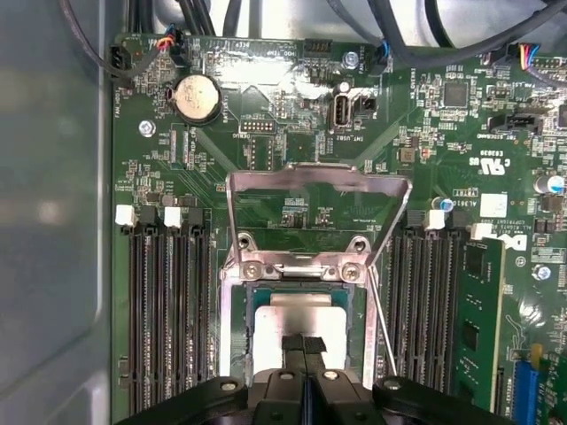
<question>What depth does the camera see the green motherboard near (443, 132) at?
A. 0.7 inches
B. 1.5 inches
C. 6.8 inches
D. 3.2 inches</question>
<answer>C</answer>
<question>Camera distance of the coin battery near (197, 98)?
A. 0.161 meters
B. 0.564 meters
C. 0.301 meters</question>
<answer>A</answer>
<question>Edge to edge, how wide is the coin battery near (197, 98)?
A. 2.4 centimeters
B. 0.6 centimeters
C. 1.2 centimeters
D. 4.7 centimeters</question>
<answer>A</answer>
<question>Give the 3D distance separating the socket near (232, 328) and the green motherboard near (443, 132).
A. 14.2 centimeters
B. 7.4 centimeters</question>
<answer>A</answer>
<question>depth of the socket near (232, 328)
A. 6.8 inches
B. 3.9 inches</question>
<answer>A</answer>
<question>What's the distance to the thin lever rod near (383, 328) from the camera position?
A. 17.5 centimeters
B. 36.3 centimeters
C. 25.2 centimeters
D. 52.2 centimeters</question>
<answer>A</answer>
